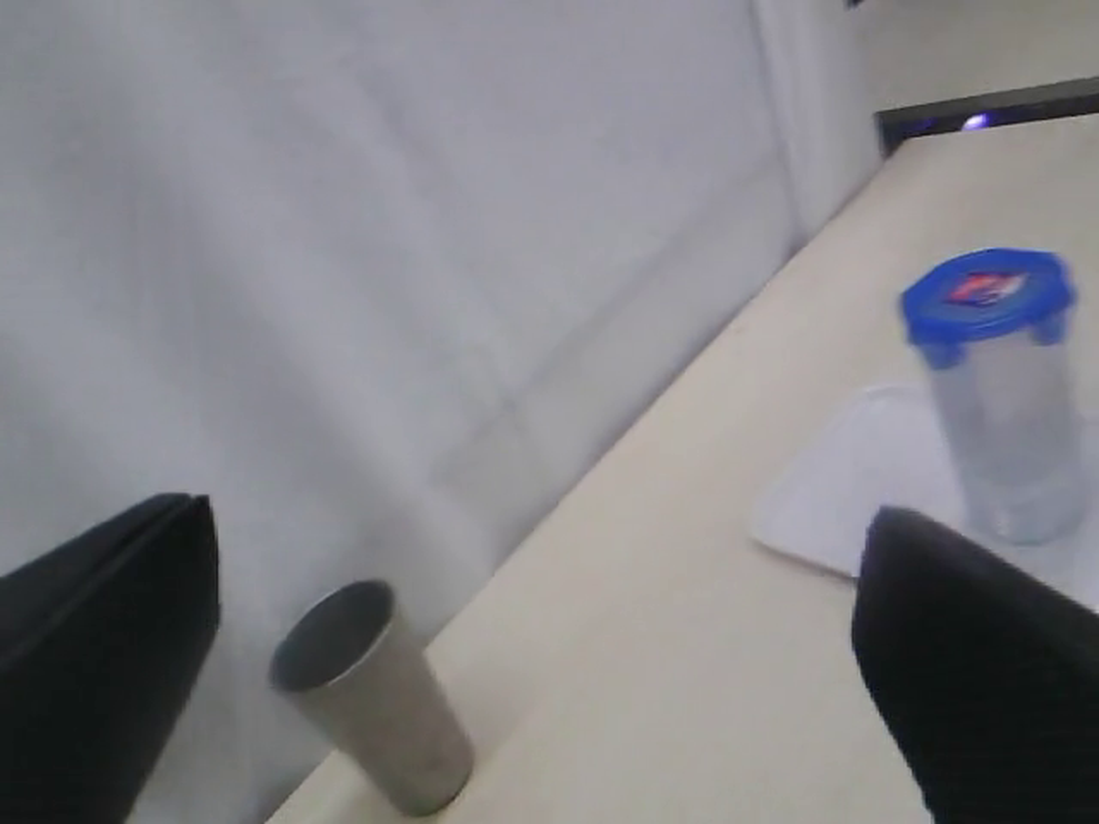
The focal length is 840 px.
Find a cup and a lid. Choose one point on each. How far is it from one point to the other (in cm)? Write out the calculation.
Cup: pixel (368, 699), depth ≈ 51.4 cm
Lid: pixel (989, 292), depth ≈ 47.9 cm
Gap across the image ≈ 43.1 cm
Depth gap = 51.4 - 47.9 = 3.5 cm
Distance = √(gap across the image² + depth gap²) = √(43.1² + 3.5²) = 43.2 cm
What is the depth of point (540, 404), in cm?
78.3
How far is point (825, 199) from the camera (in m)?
1.025
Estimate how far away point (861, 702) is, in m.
0.500
